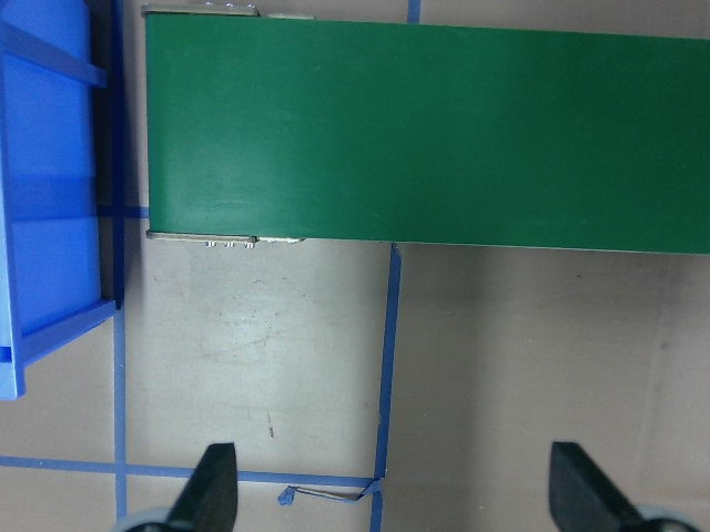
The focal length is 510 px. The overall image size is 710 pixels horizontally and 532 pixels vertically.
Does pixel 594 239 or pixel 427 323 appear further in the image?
pixel 427 323

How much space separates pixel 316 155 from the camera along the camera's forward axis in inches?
14.43

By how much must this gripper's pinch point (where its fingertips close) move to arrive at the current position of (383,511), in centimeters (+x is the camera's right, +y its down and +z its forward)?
(1.1, 17.2, 32.4)

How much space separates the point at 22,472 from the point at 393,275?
390 mm

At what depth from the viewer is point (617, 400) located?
469 mm

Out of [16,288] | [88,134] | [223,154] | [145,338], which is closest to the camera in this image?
[16,288]

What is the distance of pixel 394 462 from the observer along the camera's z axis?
47.7 cm

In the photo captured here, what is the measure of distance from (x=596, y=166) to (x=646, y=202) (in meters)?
0.045

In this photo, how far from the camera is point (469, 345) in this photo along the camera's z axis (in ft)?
1.509

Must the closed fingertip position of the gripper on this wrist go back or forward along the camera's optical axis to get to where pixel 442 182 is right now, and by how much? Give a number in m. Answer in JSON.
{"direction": "forward", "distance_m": 0.210}

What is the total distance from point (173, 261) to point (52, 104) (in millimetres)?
149

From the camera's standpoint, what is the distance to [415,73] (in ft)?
1.178

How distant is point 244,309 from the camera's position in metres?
0.453

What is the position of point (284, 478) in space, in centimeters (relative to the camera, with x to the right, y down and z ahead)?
(-6.8, 19.5, 47.6)

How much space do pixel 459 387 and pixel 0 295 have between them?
1.171 feet

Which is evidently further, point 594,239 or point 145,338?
point 145,338

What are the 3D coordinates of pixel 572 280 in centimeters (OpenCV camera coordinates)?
(18.9, 1.1, 45.1)

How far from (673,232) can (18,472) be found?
0.597 meters

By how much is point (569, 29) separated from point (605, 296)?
227 millimetres

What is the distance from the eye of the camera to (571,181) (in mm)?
371

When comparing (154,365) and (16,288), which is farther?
(154,365)

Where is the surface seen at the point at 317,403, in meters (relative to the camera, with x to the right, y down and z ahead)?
(-0.036, 0.124, 0.467)

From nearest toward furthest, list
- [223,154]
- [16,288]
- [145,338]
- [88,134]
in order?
[16,288] → [223,154] → [88,134] → [145,338]

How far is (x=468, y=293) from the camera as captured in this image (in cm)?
45.2

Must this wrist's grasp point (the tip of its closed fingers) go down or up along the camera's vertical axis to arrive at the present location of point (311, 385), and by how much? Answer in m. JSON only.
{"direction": "down", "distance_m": 0.048}

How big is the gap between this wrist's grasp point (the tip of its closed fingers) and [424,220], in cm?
23.5

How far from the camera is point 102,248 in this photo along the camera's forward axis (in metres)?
0.444
